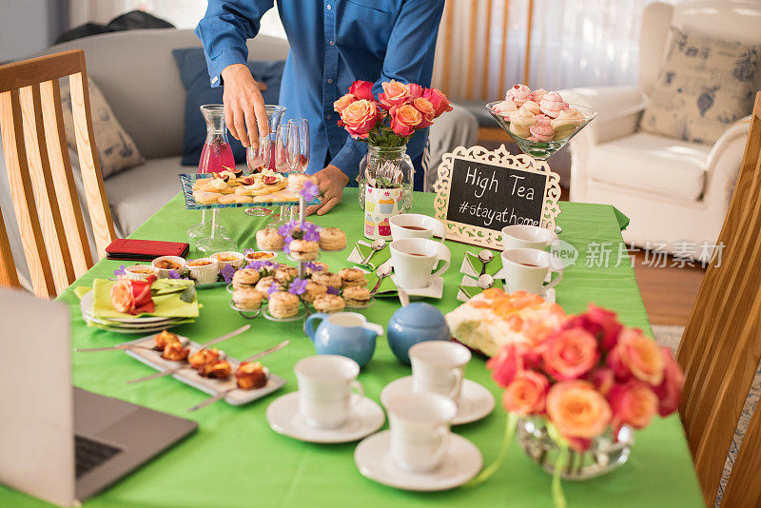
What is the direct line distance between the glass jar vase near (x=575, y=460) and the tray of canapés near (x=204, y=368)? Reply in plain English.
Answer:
I'd say 0.55 m.
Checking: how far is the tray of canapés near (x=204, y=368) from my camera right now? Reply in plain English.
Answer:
It's roughly 1.64 m from the lens.
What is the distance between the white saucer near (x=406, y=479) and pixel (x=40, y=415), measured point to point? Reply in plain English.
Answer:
Around 0.45 m, point to point.
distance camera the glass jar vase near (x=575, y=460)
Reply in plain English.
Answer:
Estimated at 1.44 m.
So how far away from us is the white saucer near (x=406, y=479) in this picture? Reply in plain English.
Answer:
Depth: 1.43 m.
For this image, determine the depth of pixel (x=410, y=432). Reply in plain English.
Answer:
1.41 m or so.
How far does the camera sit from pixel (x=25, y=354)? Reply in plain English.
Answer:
Depth: 1.38 m.
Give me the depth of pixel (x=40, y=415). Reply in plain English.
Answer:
Close to 1.38 m.
